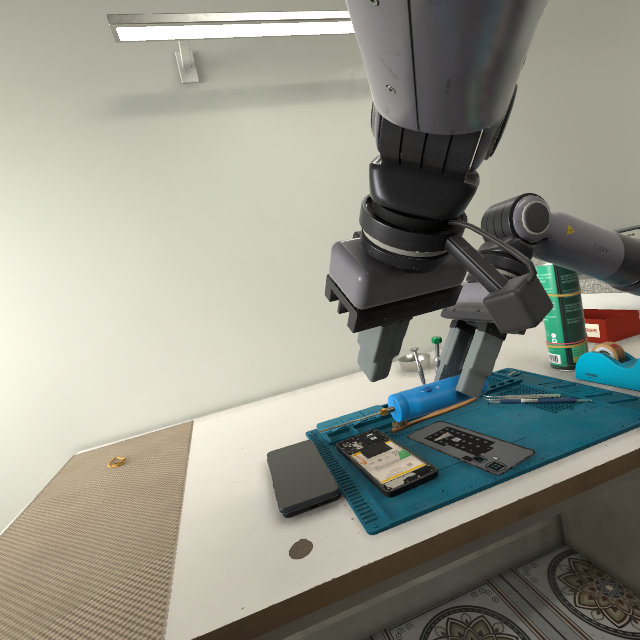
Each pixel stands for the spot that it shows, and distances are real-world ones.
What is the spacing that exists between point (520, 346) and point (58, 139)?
1.176 m

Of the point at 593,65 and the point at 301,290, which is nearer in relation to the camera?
the point at 301,290

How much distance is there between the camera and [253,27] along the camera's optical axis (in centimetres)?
75.5

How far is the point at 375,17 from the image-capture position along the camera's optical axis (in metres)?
0.095

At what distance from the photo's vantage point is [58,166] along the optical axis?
79.4cm

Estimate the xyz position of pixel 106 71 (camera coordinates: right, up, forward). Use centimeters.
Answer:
(-47.7, 55.5, 80.9)

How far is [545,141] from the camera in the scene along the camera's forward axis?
1128 millimetres

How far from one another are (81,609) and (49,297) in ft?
2.196

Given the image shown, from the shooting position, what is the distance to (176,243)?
86.4 cm

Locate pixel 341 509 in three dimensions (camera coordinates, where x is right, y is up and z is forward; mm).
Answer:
(25, -220, 420)

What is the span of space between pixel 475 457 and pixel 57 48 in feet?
3.695

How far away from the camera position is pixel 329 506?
430mm

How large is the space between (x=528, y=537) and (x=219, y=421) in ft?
3.509

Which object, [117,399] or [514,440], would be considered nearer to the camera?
[514,440]

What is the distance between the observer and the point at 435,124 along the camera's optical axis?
0.480 ft

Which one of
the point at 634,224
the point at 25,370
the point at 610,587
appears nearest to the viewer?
the point at 25,370

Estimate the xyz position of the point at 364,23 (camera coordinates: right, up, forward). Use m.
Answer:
(0.013, 0.084, 0.102)

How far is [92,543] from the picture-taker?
0.453m

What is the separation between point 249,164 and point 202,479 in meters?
0.717

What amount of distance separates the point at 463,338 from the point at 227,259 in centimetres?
62.3

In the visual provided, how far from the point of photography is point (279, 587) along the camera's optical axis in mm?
328

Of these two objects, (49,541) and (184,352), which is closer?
(49,541)

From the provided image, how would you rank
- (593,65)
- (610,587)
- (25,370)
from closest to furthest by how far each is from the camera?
(25,370)
(610,587)
(593,65)
